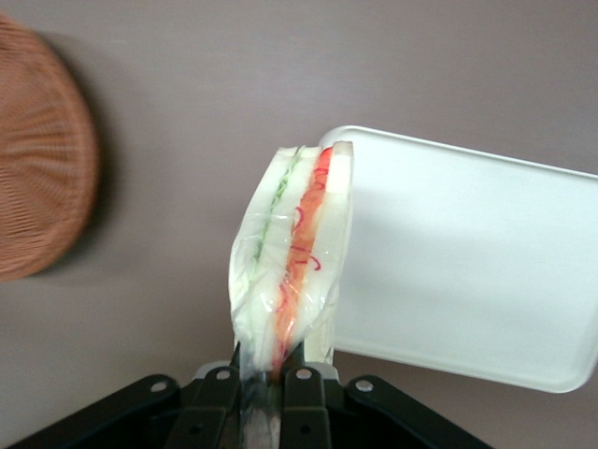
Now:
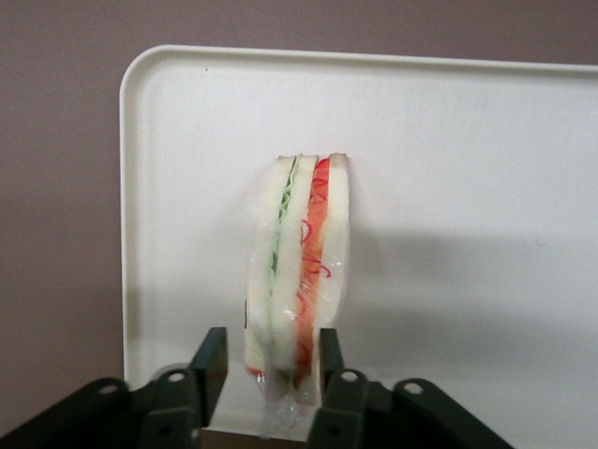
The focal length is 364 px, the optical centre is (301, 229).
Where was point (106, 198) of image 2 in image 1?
hidden
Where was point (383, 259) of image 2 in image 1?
[456, 259]
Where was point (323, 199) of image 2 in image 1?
moved
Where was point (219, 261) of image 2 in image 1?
[360, 249]
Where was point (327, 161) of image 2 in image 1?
moved
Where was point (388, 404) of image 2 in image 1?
on the gripper
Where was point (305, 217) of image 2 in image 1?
moved
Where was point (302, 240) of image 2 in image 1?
moved
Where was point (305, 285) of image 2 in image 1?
moved
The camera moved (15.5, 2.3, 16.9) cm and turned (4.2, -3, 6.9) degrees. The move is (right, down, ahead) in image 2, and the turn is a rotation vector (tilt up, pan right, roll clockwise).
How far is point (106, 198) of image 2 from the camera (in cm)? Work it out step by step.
Match in image 1: hidden, so can't triangulate
Estimated depth ≈ 25.8 cm
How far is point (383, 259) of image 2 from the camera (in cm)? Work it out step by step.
Match in image 1: (456, 259)
Lens distortion: small
With the camera's turn undone = (456, 259) rotated by (-4.2, 3, -6.9) degrees = (484, 266)
Parallax in x = 484 − 383 = 101 px
Pixels from centre = 484 − 301 = 183 px
Depth = (focal length × move right − pixels from centre × move ahead) ÷ parallax = (364 × 15.5 − 183 × 16.9) ÷ 101 = (5642 − 3092.7) ÷ 101 = 2549.3 ÷ 101 = 25.2 cm
